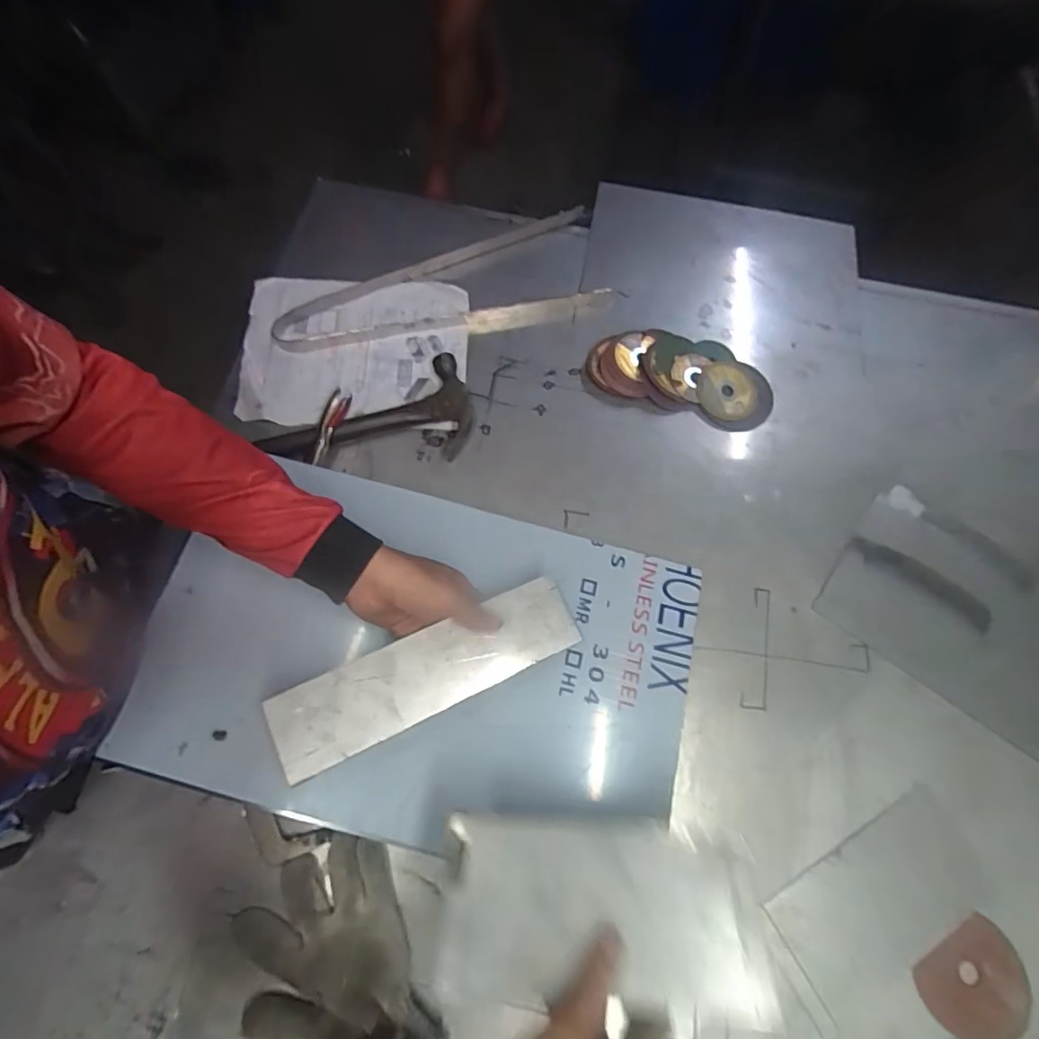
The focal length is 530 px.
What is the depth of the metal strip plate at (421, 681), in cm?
46.6
